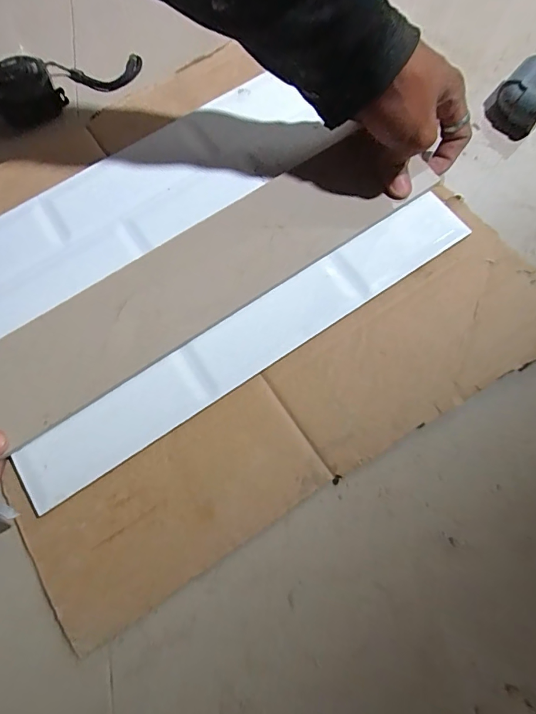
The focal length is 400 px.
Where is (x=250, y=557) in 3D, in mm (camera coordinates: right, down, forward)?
(-14, 139, 280)

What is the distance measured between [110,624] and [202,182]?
35.7 centimetres

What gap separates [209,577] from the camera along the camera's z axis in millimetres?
275

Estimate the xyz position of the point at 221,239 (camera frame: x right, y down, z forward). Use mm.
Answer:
(-41, -101, 339)

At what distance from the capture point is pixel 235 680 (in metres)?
0.26

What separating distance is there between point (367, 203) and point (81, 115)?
12.15 inches

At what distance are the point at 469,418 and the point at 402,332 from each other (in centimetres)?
8.0

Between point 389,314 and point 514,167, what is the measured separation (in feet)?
0.66

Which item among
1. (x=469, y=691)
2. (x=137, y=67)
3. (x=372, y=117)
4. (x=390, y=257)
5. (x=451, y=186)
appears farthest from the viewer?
(x=137, y=67)

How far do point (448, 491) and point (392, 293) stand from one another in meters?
0.16

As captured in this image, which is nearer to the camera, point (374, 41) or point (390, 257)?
point (374, 41)

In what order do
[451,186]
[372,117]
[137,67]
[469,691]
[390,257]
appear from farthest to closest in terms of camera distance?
[137,67] → [451,186] → [390,257] → [372,117] → [469,691]

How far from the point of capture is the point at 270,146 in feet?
1.26

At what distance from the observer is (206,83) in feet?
1.37

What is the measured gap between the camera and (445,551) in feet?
0.94

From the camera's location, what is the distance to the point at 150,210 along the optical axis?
35.5cm

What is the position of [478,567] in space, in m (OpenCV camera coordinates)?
(0.140, 0.141, 0.285)

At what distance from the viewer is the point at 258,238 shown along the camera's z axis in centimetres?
34.0

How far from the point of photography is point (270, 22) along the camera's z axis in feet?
0.89

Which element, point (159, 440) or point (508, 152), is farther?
point (508, 152)

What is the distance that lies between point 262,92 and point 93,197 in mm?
203

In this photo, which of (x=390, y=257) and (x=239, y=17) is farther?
(x=390, y=257)

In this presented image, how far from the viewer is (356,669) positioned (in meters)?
0.26
